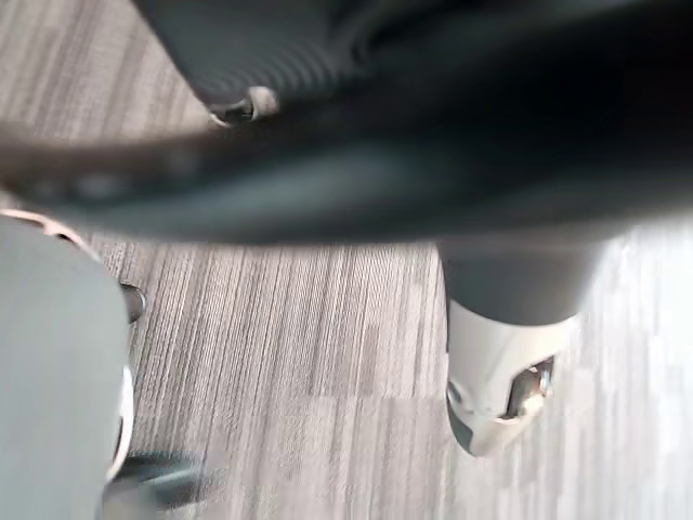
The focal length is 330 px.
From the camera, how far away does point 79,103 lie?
1.543ft

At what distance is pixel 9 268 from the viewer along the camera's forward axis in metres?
0.16

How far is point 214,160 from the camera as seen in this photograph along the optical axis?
8.4 centimetres

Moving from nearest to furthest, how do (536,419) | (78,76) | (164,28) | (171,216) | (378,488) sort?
(164,28) < (171,216) < (78,76) < (378,488) < (536,419)

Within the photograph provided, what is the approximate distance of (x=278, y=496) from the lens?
0.58 m

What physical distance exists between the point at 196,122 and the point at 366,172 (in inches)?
23.13

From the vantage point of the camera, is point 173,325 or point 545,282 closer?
point 545,282

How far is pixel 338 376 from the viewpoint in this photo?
64.0 centimetres

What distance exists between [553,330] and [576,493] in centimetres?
130.6

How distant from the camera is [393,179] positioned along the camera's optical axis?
6.1 centimetres

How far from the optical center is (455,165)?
5.5cm

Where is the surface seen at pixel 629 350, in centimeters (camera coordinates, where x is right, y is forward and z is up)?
(101.1, 119.7, -30.0)

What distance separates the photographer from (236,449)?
0.55 m

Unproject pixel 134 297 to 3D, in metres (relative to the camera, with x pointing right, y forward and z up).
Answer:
(-0.321, 0.477, -0.041)

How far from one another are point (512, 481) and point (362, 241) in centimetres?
105.3

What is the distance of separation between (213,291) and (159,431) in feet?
0.73

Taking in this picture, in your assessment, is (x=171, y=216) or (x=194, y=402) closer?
(x=171, y=216)

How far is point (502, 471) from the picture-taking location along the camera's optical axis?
847 millimetres

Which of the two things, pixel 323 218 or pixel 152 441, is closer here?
pixel 323 218

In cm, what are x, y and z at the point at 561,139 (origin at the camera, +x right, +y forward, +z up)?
(3.0, 4.8, 1.9)

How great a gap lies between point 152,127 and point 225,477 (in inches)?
22.61

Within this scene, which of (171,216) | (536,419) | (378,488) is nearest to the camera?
(171,216)

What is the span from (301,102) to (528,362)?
3.24 inches
